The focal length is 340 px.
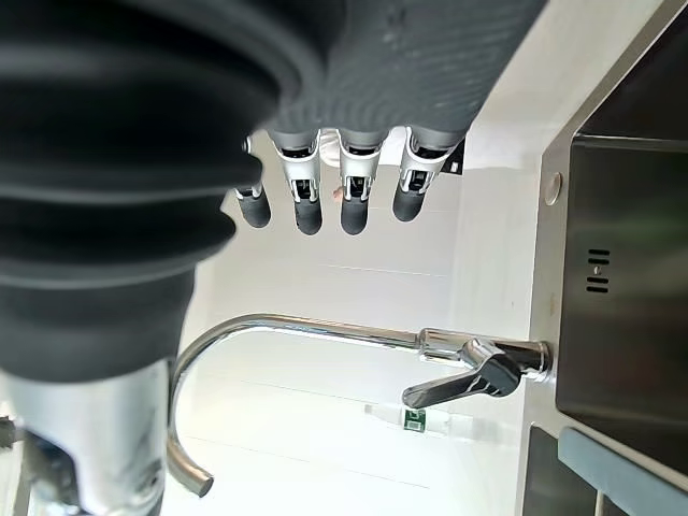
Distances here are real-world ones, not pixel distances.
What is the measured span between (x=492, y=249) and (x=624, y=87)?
308mm

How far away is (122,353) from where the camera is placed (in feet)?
0.194

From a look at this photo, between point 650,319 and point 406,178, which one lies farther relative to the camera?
point 650,319

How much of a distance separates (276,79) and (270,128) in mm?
36

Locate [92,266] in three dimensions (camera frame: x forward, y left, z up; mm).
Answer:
(49, 34, 2)

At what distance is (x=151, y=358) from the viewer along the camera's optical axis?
0.064 meters

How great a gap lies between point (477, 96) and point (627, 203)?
0.360m

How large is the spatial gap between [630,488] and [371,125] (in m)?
0.251

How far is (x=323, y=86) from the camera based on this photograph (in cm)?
7.3

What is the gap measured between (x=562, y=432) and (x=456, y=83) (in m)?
0.309

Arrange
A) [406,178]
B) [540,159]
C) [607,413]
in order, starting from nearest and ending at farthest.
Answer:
[406,178]
[607,413]
[540,159]

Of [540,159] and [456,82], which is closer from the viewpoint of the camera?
[456,82]

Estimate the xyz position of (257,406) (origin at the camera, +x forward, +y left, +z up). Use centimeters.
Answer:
(162.2, 35.4, -61.5)

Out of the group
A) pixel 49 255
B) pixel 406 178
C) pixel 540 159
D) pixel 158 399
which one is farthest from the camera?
pixel 540 159

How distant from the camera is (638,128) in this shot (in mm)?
319

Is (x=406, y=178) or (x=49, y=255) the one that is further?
(x=406, y=178)

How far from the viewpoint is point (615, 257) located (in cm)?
33.1

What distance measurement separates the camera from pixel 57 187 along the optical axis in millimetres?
44

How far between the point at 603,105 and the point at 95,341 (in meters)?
0.411

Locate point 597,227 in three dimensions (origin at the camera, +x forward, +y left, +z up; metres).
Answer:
(0.337, -0.261, 0.050)

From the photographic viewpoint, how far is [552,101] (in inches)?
16.02

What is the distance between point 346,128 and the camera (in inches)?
3.61

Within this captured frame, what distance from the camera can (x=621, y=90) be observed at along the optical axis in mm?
283
